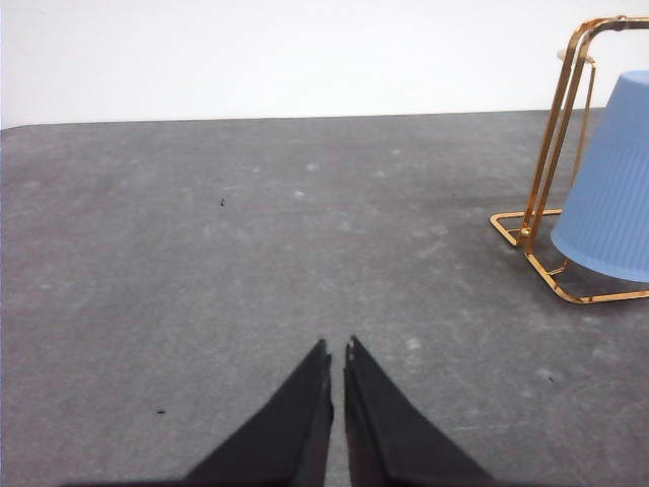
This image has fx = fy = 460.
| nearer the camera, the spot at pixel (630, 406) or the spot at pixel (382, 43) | The spot at pixel (630, 406) |
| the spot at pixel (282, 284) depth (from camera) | 34.6 centimetres |
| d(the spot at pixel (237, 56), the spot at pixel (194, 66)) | 6.4 centimetres |
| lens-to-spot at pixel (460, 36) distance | 66.2 centimetres |
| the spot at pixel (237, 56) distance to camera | 65.5 centimetres |
